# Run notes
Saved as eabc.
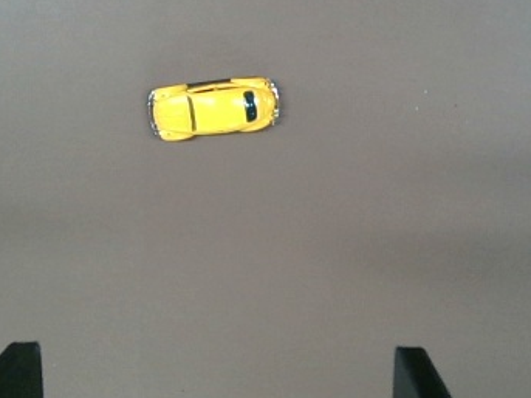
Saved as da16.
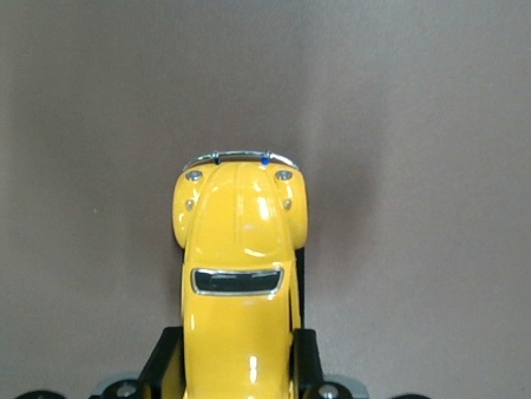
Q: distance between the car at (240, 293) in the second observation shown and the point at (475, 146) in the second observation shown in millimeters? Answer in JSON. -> {"value_mm": 104}
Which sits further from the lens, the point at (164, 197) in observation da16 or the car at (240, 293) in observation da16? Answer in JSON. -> {"value": "point at (164, 197) in observation da16"}
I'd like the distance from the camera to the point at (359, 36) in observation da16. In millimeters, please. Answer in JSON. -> {"value_mm": 165}
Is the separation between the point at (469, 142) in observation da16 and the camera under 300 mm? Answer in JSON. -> {"value": true}
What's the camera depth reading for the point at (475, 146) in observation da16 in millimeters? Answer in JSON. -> {"value_mm": 170}
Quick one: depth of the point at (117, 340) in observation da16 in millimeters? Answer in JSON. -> {"value_mm": 180}
